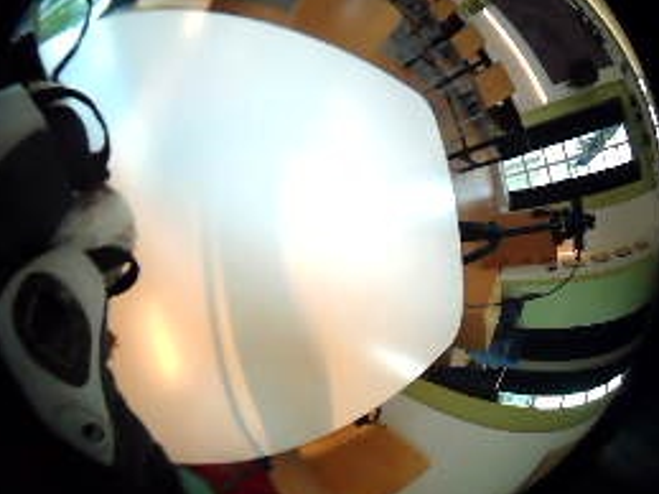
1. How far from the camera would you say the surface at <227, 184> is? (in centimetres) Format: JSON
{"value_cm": 18.6}
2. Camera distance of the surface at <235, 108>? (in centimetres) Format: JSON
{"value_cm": 18.3}
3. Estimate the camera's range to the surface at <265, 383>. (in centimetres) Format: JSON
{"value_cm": 20.4}
